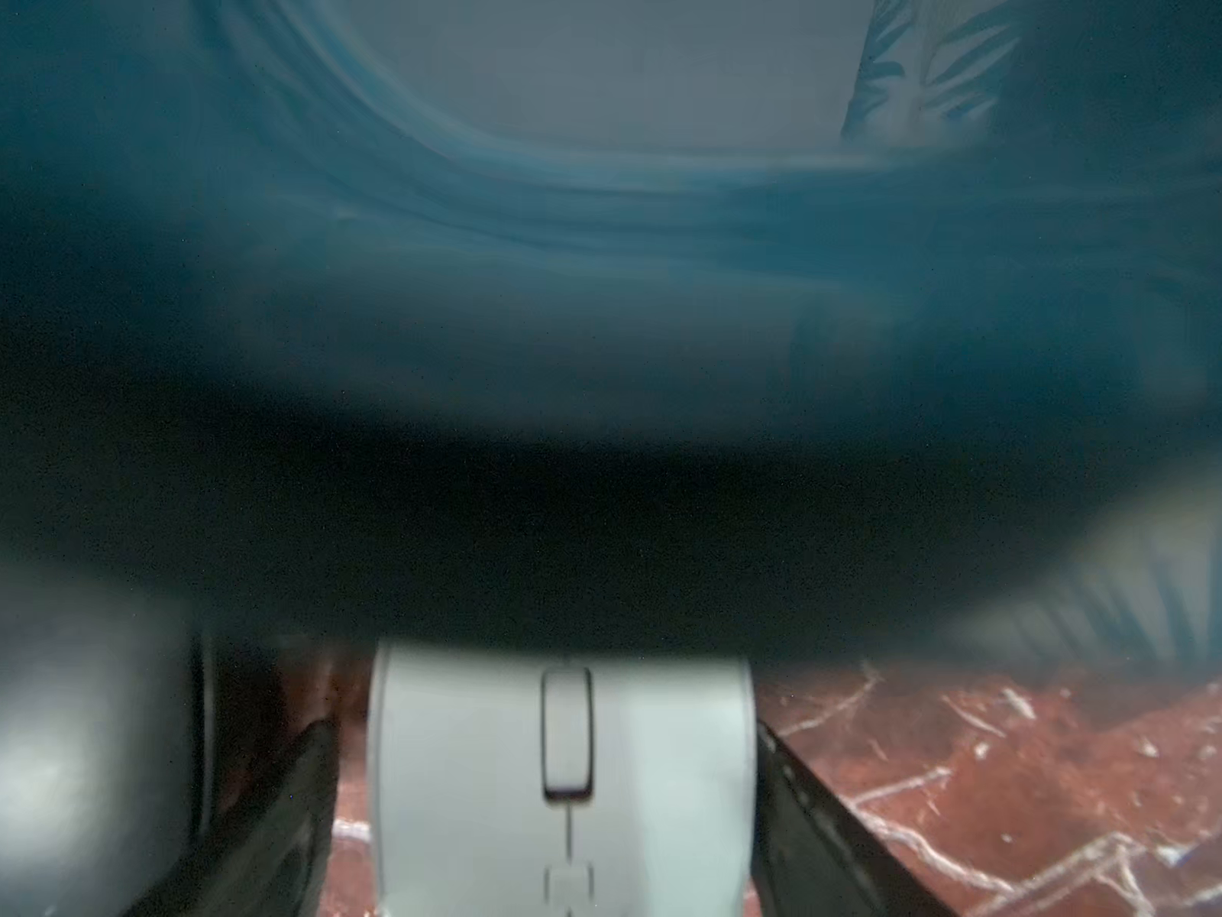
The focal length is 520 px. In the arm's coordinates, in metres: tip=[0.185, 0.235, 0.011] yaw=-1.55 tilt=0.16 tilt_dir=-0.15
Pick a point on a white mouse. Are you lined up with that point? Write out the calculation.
White mouse: pixel (558, 778)
Spot straight below the gripper: (538, 747)
Offset right in the image ~ 0.001 m
Offset up in the image ~ 0.017 m, after correcting for the viewing angle (in raw pixels, the point is below the landing spot)
Image right, in the arm's axes = (cos(yaw), sin(yaw)) = (cos(-1.55), sin(-1.55)) = (0.021, -1.000)
Image up, in the arm's axes = (-sin(yaw), cos(yaw)) = (1.000, 0.021)
Move = offset right * image right + offset up * image up = 0.001 * (0.021, -1.000) + 0.017 * (1.000, 0.021) = (0.017, -0.001) m
New position = tip + move = (0.185, 0.235) + (0.017, -0.001) = (0.202, 0.234) m
Length of the move = sqrt(0.017**2 + (-0.001)**2) = 0.017 m
Lined up (within 0.02 m)? 0.017 < 0.02, so yes
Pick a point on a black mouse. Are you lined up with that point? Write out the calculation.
Black mouse: pixel (50, 755)
Spot straight below the gripper: (538, 747)
Offset right in the image ~ -0.062 m
Offset up in the image ~ 0.024 m
Image right, in the arm's axes = (cos(yaw), sin(yaw)) = (cos(-1.55), sin(-1.55)) = (0.021, -1.000)
Image up, in the arm's axes = (-sin(yaw), cos(yaw)) = (1.000, 0.021)
Move = offset right * image right + offset up * image up = -0.062 * (0.021, -1.000) + 0.024 * (1.000, 0.021) = (0.023, 0.063) m
New position = tip + move = (0.185, 0.235) + (0.023, 0.063) = (0.208, 0.298) m
Length of the move = sqrt(0.023**2 + 0.063**2) = 0.067 m
Lined up (within 0.02 m)? 0.067 >= 0.02, so no
